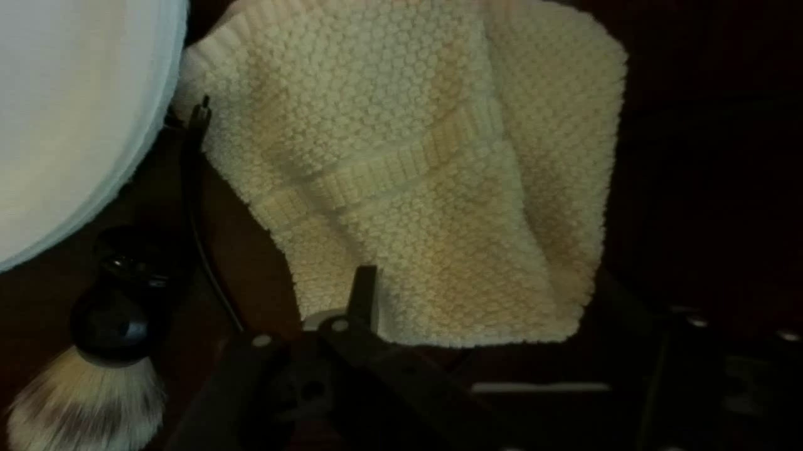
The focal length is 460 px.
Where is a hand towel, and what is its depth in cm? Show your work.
Position in the image: (408, 181)
Edge pixels: (218, 174), (611, 174)
Size in the image = 611 - 218 = 393 px
Physical size ≈ 15.3 cm
Depth = focal length × physical size / size in the image = 460 × 15.3 / 393 = 17.9 cm
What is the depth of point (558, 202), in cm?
16.5
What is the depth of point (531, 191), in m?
0.168
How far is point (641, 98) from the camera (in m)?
0.208
